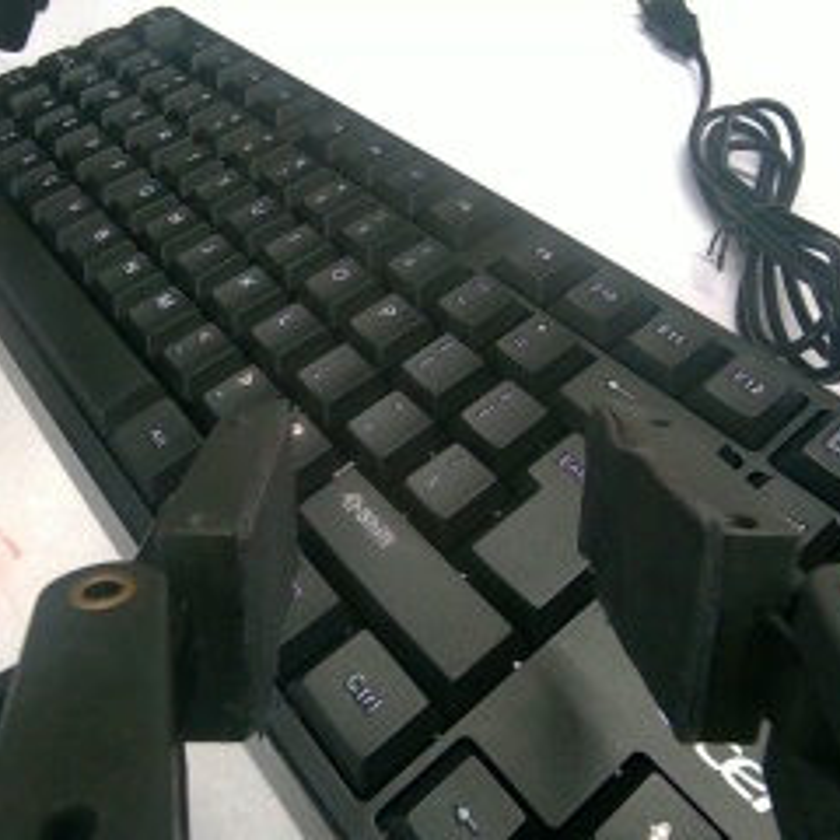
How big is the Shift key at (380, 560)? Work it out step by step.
Actual span ≈ 4.7 cm
Edge pixels: (320, 493), (488, 681)
Apparent span = √((488 - 320)² + (681 - 493)²) = 252 px
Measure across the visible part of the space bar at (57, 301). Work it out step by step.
Actual span ≈ 1.6 cm
Edge pixels: (26, 325), (77, 287)
Apparent span = √((77 - 26)² + (325 - 287)²) = 64 px
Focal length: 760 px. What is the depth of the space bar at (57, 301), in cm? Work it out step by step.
Distance from the camera = focal length × actual span / apparent span = 760 × 1.6 / 64 = 19.0 cm
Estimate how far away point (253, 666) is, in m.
0.078
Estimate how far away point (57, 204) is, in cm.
22.3
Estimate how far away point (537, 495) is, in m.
0.143
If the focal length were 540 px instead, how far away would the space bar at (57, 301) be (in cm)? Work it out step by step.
Distance from the camera = focal length × actual span / apparent span = 540 × 1.6 / 64 = 13.5 cm
